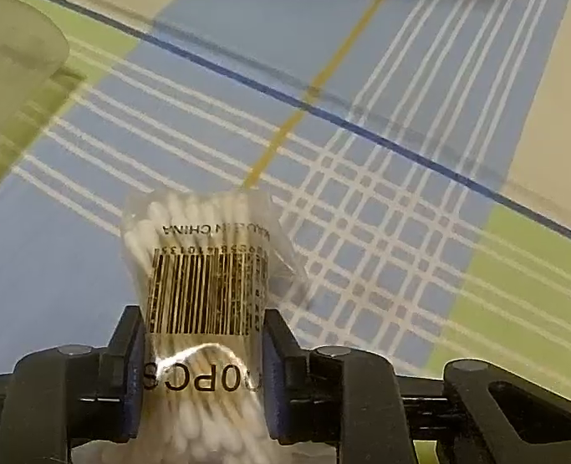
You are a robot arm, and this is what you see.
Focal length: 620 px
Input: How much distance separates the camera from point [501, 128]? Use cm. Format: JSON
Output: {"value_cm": 21.5}
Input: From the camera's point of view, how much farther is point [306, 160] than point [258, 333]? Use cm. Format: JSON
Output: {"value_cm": 7.4}
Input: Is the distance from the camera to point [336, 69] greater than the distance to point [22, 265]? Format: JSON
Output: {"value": true}
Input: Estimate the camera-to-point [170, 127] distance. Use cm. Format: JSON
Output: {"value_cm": 20.3}
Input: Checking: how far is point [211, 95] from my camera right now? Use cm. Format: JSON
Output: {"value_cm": 21.1}
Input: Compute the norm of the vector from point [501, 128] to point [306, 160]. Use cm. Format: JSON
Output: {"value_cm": 7.4}
